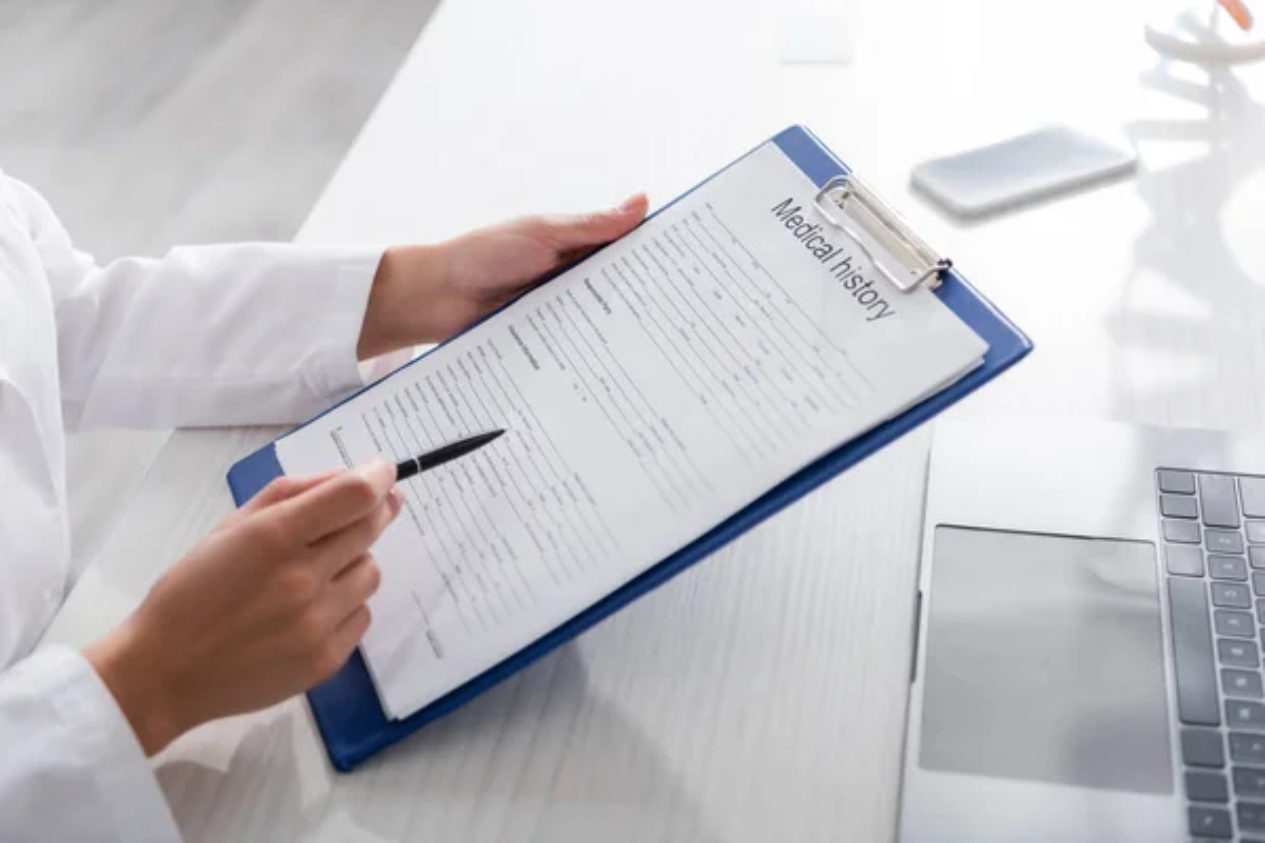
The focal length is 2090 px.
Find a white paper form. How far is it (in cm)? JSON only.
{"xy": [625, 416], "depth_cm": 87.5}
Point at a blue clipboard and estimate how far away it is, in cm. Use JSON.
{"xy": [355, 690], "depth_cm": 85.3}
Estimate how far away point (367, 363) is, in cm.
102.2
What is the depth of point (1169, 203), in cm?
107.2
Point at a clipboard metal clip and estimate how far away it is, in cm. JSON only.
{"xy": [882, 234], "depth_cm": 88.1}
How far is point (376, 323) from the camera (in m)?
1.024
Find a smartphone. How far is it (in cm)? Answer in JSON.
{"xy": [1021, 169], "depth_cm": 109.8}
